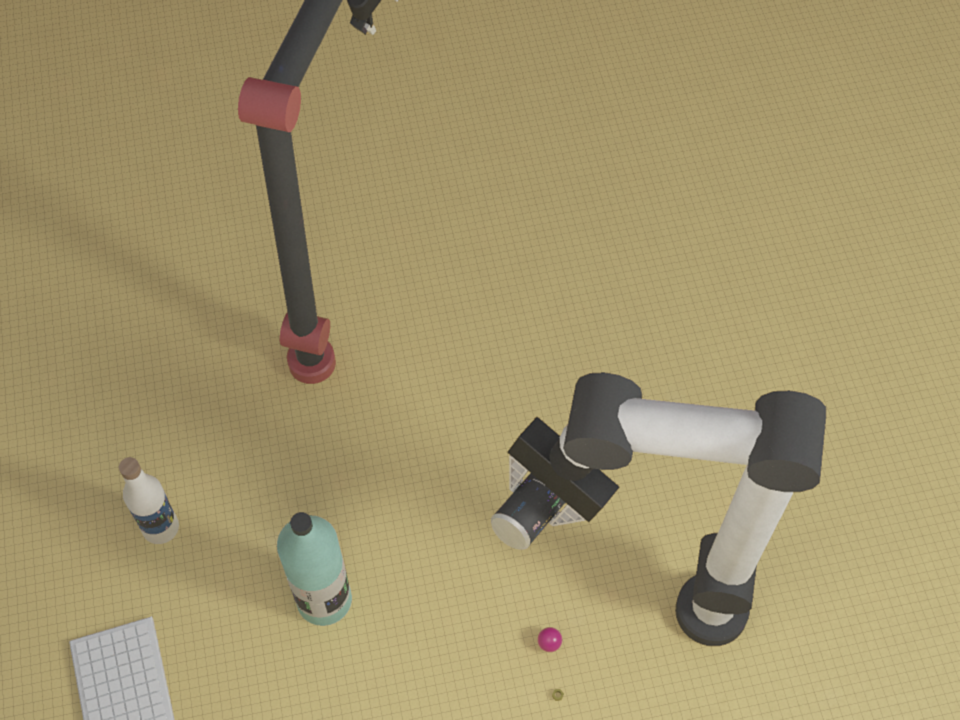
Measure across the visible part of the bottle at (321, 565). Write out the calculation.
Physical span ≈ 8.3 cm
Opposite edges: (287, 577), (342, 559)
Span in pixels = sqrt((342 - 287)^2 + (577 - 559)^2) = 58 px
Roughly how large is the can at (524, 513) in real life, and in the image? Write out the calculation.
Physical span ≈ 9.6 cm
Opposite edges: (502, 540), (547, 487)
Span in pixels = sqrt((547 - 502)^2 + (540 - 487)^2) = 70 px
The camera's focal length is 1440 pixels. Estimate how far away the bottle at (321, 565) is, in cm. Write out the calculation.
Distance = focal length * physical span / span in pixels = 1440 * 8.3 / 58 = 206.1 cm
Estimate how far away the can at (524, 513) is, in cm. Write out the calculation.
Distance = focal length * physical span / span in pixels = 1440 * 9.6 / 70 = 197.5 cm
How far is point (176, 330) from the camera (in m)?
2.524
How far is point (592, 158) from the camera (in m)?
2.699
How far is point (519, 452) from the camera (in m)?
1.931
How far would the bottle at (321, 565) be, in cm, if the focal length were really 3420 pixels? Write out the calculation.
Distance = focal length * physical span / span in pixels = 3420 * 8.3 / 58 = 489.4 cm
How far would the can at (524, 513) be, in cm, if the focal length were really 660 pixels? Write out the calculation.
Distance = focal length * physical span / span in pixels = 660 * 9.6 / 70 = 90.5 cm
